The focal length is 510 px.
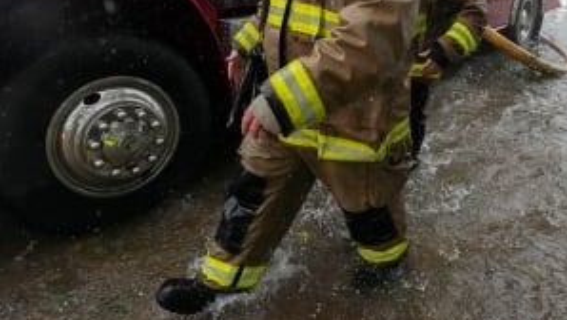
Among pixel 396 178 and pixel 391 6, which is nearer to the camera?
pixel 391 6

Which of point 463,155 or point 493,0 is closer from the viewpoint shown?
point 463,155

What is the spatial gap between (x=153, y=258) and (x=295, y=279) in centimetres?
69

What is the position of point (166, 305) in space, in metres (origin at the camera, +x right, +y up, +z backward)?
(-0.42, -0.53, -2.05)

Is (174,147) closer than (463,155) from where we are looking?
Yes

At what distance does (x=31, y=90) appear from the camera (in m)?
2.29

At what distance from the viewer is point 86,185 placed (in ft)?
8.38

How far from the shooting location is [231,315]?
7.08ft

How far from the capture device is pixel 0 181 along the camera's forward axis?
2355mm

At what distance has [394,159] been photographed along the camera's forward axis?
1877mm

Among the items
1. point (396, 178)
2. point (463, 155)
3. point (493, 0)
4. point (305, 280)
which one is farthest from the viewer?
point (493, 0)

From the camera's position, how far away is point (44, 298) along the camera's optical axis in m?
2.35

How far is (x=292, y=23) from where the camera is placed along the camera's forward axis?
1.68 meters

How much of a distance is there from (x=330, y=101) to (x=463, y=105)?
348cm

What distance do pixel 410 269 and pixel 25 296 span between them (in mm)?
1647

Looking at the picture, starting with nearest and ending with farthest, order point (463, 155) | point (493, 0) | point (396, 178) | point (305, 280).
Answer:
point (396, 178), point (305, 280), point (463, 155), point (493, 0)

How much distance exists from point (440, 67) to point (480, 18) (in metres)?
0.37

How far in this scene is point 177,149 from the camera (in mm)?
2736

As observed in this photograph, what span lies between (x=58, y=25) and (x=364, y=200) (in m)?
1.58

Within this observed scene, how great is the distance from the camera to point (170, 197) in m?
3.03

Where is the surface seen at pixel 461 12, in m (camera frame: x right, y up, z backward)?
(0.97, 0.80, -2.61)

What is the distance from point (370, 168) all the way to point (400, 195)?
38cm

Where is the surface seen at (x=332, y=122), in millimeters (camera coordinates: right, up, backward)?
(171, 129, -1706)
